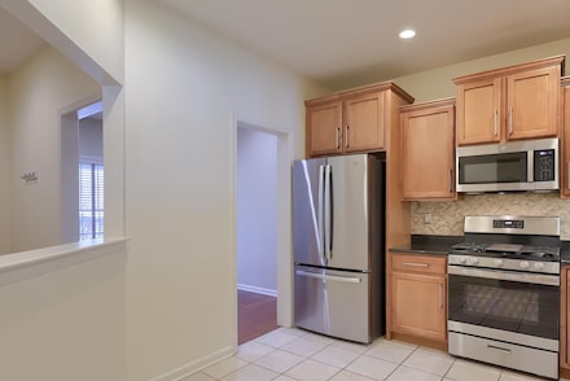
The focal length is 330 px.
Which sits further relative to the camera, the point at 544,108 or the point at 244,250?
the point at 244,250

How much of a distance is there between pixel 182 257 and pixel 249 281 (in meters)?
2.84

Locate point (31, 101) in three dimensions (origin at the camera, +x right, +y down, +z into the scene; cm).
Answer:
(-250, -86, 362)

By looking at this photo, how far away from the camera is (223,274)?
2.86m

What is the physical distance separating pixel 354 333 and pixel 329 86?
9.52ft

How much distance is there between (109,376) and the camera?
199 cm

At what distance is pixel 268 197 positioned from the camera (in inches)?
198

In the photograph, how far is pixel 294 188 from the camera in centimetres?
358

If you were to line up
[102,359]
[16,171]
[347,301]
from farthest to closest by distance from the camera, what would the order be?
[16,171] → [347,301] → [102,359]

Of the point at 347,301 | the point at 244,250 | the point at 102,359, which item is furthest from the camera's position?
the point at 244,250

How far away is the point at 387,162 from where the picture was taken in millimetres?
3216

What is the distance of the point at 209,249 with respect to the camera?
2771 millimetres

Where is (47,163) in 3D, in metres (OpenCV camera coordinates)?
(-2.21, -0.23, 3.34)

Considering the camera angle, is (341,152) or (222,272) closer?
(222,272)

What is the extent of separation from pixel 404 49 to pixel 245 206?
10.5 ft

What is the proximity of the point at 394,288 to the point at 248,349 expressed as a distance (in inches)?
59.1

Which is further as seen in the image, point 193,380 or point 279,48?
point 279,48

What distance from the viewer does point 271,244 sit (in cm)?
499

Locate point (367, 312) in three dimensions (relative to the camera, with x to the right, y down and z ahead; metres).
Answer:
(0.79, 1.17, 3.00)

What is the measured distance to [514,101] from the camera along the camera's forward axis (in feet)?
8.69

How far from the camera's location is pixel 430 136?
3140 mm

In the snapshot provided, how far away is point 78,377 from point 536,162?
11.1ft

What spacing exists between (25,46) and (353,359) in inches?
161
